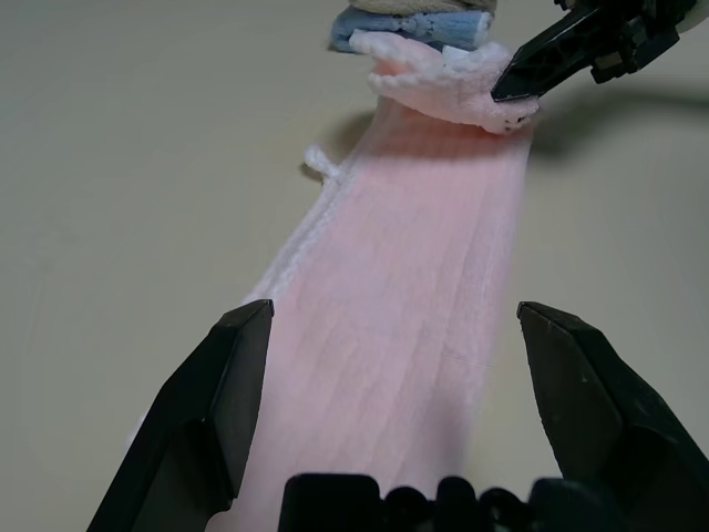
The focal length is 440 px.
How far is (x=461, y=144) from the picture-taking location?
33.4cm

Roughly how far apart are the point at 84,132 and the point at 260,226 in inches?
8.59

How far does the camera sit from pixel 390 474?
17.5 centimetres

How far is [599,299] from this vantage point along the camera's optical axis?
0.783 feet

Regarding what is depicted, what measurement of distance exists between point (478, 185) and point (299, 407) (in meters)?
0.196

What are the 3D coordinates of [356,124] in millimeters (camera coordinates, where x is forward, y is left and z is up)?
(374, -1, 125)

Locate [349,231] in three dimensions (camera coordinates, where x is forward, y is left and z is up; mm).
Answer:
(267, 3, 24)

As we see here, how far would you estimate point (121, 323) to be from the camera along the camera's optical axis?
0.233m

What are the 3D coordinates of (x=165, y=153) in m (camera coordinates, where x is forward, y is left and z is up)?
(0.350, 0.152, 0.094)

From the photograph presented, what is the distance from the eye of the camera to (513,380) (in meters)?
0.206

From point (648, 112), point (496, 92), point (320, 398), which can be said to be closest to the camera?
point (320, 398)

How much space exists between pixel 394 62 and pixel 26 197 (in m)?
0.277

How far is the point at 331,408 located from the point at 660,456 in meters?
0.140

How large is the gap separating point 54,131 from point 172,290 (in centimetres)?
24.8

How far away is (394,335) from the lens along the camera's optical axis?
8.46 inches

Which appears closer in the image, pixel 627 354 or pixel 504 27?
pixel 627 354

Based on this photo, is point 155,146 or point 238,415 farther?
point 155,146

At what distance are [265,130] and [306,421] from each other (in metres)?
0.266

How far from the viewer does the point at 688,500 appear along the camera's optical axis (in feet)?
0.210

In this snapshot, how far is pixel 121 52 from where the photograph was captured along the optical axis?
20.09 inches

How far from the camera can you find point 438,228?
0.264 meters

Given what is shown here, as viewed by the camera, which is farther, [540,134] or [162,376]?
[540,134]

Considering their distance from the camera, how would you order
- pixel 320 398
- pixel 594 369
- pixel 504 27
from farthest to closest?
pixel 504 27
pixel 320 398
pixel 594 369
